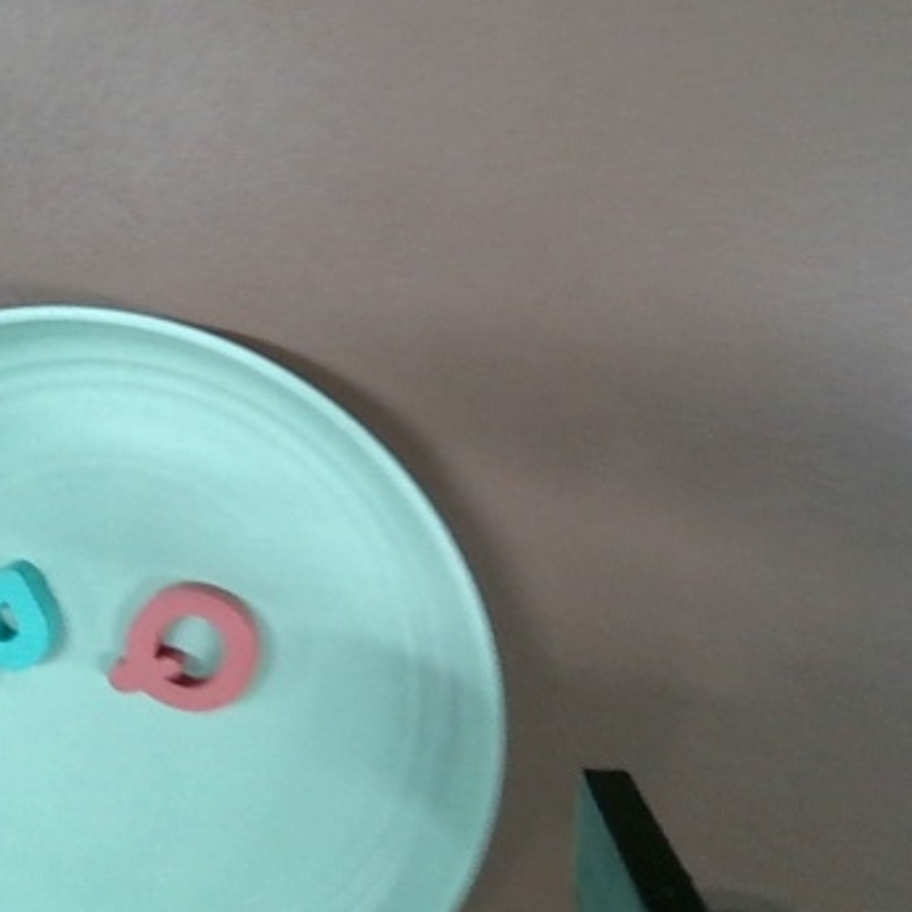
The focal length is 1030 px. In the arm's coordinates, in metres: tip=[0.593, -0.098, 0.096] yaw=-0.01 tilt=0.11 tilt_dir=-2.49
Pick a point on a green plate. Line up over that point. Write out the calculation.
Green plate: at (358, 474)
Going straight down, the gripper lands at: (332, 622)
Offset right in the picture ≈ 0.009 m
Offset up in the picture ≈ 0.040 m
Picture right, in the arm's axes = (cos(yaw), sin(yaw)) = (cos(-0.01), sin(-0.01)) = (1.000, -0.010)
Picture up, in the arm's axes = (-sin(yaw), cos(yaw)) = (0.010, 1.000)
Move = offset right · picture right + offset up · picture up = 0.009 · (1.000, -0.010) + 0.040 · (0.010, 1.000) = (0.009, 0.040) m
Goal = tip + move = (0.593, -0.098) + (0.009, 0.040) = (0.602, -0.058) m
Length of the move = √(0.009² + 0.040²) = 0.041 m
Already lined up (within 0.02 m)? 0.041 ≥ 0.02, so no
